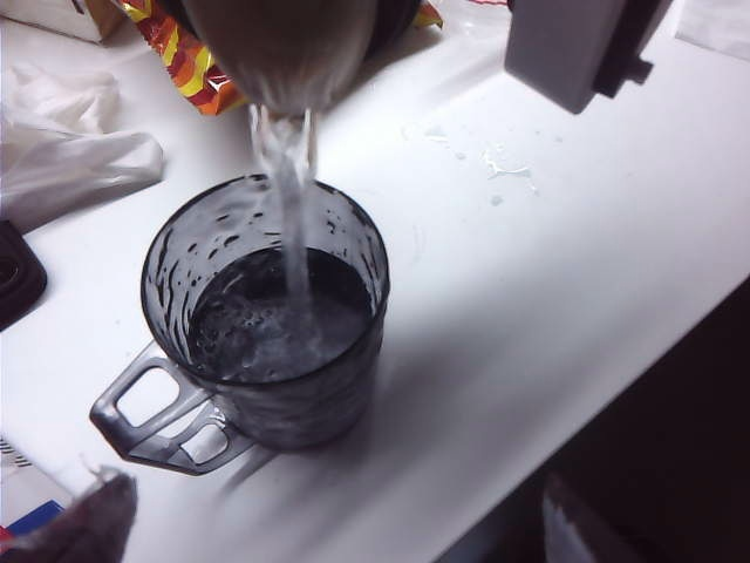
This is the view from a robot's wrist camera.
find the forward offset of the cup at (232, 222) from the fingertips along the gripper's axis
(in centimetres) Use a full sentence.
The approach depth from the fingertips to the cup at (232, 222) is about 11.4 cm.

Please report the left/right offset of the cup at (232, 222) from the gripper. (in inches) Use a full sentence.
The left/right displacement of the cup at (232, 222) relative to the tool tip is 1.8 in to the left.

